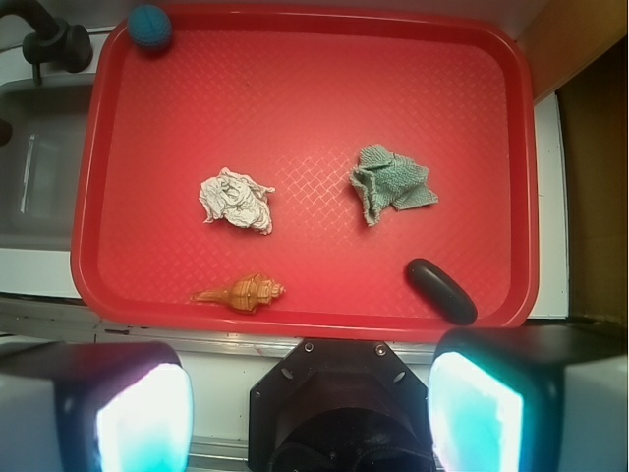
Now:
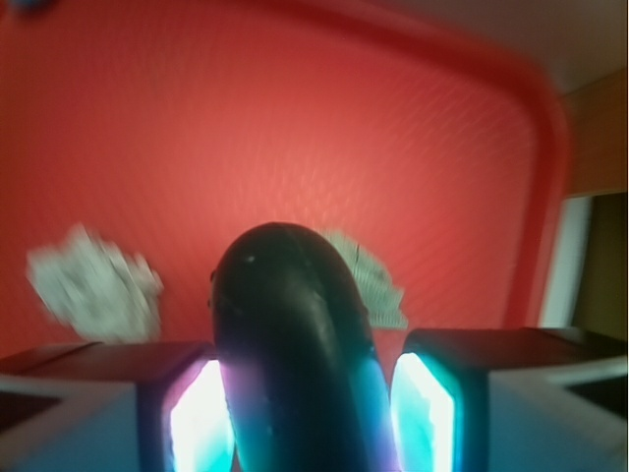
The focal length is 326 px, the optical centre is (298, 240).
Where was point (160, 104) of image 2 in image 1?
[251, 95]
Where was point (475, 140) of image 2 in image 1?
[458, 80]
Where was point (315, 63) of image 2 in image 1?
[342, 53]
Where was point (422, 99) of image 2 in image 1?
[415, 61]
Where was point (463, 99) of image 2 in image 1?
[444, 56]
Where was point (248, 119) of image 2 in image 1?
[306, 94]
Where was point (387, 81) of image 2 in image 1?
[390, 54]
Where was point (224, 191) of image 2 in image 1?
[299, 140]
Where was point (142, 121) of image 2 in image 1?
[242, 107]
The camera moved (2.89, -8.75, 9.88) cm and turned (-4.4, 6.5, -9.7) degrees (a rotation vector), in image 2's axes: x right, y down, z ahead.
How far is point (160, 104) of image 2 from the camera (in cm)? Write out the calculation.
Match in image 1: (251, 95)
Lens distortion: small
With the camera's turn undone = (251, 95) rotated by (4.4, -6.5, 9.7) degrees = (239, 51)
Shift in x = 239 - 160 = 79 px
Pixels from centre = 239 - 298 = -59 px
Depth = (focal length · move right - pixels from centre · move ahead) / shift = (326 · 2.89 - (-59) · 9.88) / 79 = (942.14 - (-582.92)) / 79 = 1525.06 / 79 = 19.3 cm
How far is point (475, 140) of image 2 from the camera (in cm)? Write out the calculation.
Match in image 1: (458, 80)
Lens distortion: too large to triangulate
Depth ≈ 21.2 cm
